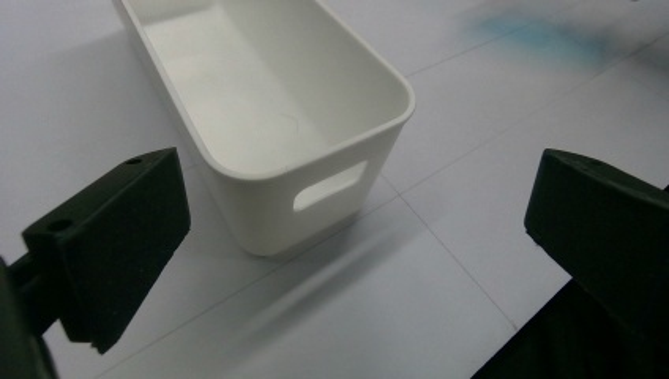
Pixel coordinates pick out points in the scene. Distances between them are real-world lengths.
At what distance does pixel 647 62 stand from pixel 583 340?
1.123ft

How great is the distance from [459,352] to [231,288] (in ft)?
0.435

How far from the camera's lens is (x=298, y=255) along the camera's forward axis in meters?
0.208

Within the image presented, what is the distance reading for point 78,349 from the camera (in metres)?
0.169

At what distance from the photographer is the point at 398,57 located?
0.324 metres

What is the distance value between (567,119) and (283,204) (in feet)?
0.941

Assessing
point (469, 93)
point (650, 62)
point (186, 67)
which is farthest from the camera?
point (650, 62)

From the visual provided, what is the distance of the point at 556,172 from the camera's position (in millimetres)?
79

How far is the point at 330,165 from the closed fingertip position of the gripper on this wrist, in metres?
0.034

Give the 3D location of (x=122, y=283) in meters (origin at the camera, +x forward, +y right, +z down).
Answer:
(0.066, -0.041, 0.018)

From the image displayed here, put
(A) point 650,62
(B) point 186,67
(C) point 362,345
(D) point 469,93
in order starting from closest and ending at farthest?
(C) point 362,345
(B) point 186,67
(D) point 469,93
(A) point 650,62

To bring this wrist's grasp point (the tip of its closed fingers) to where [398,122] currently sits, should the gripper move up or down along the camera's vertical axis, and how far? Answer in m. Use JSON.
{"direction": "up", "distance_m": 0.024}

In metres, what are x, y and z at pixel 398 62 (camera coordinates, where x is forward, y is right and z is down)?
(0.320, 0.060, -0.119)

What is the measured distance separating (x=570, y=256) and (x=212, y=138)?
228mm

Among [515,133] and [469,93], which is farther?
[469,93]

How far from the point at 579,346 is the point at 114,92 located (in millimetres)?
358

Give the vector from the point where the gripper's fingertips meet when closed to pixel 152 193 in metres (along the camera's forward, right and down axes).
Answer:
(-0.033, -0.045, 0.005)

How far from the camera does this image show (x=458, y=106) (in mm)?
296

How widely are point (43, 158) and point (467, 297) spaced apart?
286mm

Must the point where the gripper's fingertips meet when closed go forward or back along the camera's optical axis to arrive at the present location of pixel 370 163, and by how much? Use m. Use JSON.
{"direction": "forward", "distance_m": 0.060}

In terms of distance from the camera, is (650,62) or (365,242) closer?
(365,242)

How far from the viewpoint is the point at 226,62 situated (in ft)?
0.954

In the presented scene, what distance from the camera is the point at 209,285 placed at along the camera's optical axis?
193 millimetres

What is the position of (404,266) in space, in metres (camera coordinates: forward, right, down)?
(0.212, 0.043, 0.047)

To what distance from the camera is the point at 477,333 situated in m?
0.195

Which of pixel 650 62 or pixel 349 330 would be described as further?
pixel 650 62

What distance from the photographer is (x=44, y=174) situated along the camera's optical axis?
21.7 centimetres
